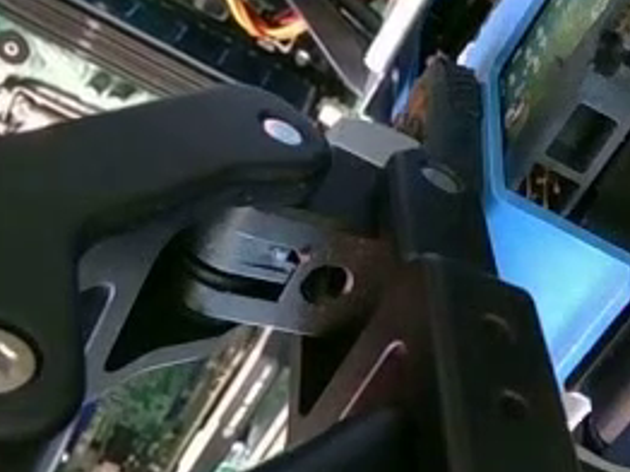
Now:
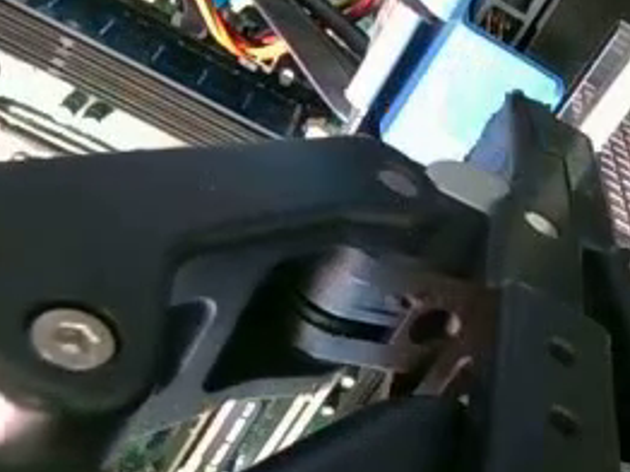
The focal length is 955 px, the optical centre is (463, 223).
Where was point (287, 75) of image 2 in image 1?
[302, 56]
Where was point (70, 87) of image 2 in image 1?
[96, 68]
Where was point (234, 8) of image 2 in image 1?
out of view
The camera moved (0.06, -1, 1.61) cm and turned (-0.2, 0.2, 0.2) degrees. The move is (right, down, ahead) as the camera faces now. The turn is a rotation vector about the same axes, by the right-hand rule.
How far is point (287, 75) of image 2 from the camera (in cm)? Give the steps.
In image 1: (302, 56)
Lens distortion: small
With the camera's turn undone = (302, 56) rotated by (0.2, -0.2, -0.2) degrees = (298, 53)
Shift in y = 53 − 75 = -22 px
Pixels from centre = 53 − 223 = -170 px
Depth = (focal length × move down − pixels from centre × move ahead) ÷ shift = (955 × (-1) − (-170) × 1.61) ÷ (-22) = (-955 − (-273.7)) ÷ (-22) = -681.3 ÷ (-22) = 31.0 cm
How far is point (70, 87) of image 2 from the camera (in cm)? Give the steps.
In image 1: (96, 68)
Lens distortion: small
With the camera's turn undone = (96, 68) rotated by (0.2, -0.2, -0.2) degrees = (91, 66)
Shift in x = 91 − 70 = 21 px
Pixels from centre = 91 − 463 = -372 px
Depth = (focal length × move right − pixels from centre × move ahead) ÷ shift = (955 × 0.06 − (-372) × 1.61) ÷ 21 = (57.3 − (-598.92)) ÷ 21 = 656.22 ÷ 21 = 31.2 cm
